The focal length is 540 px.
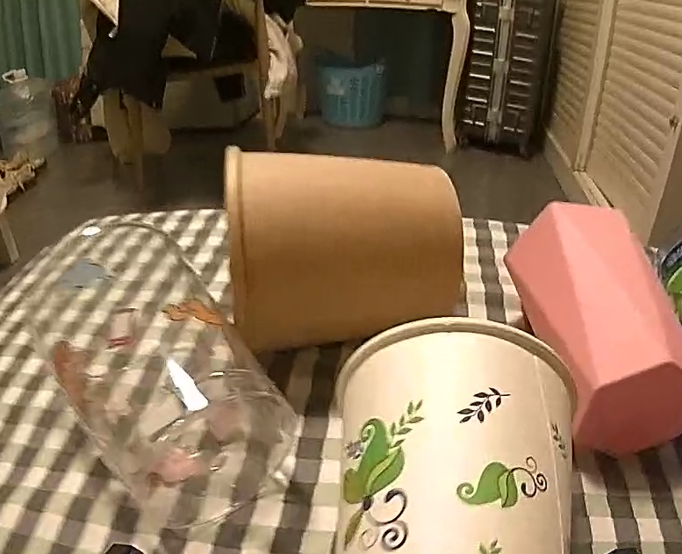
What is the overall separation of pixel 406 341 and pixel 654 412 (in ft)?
0.328

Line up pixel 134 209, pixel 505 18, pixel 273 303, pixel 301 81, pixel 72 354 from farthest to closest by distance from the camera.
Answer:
pixel 301 81 > pixel 505 18 > pixel 134 209 > pixel 273 303 > pixel 72 354

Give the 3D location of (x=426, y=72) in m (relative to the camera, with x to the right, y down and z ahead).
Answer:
(0.364, -0.942, 2.309)

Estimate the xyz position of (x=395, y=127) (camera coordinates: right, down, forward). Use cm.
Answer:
(23.4, -68.1, 236.9)

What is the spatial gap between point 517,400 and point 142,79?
5.034 feet

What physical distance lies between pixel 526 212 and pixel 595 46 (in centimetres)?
62.4

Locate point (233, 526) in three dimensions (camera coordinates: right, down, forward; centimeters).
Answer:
(-3.6, 7.9, 15.8)

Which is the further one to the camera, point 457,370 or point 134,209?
point 134,209

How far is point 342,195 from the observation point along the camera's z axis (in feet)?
0.650

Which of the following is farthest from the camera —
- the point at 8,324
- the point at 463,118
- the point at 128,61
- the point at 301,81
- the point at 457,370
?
the point at 301,81

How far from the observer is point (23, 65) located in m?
2.726

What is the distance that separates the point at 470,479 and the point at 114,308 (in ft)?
0.384

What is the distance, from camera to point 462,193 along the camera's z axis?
1748 millimetres

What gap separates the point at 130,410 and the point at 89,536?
5.6 cm

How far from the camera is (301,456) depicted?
0.184 meters

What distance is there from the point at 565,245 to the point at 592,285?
2.5 cm

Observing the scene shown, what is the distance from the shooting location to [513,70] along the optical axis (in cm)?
193.8

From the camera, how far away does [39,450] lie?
18.5cm

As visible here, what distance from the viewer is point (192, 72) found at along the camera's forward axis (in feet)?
5.077

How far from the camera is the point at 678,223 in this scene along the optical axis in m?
0.972

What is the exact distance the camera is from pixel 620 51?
1370 millimetres

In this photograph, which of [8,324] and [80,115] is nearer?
[8,324]

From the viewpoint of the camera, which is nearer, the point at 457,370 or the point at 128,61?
the point at 457,370
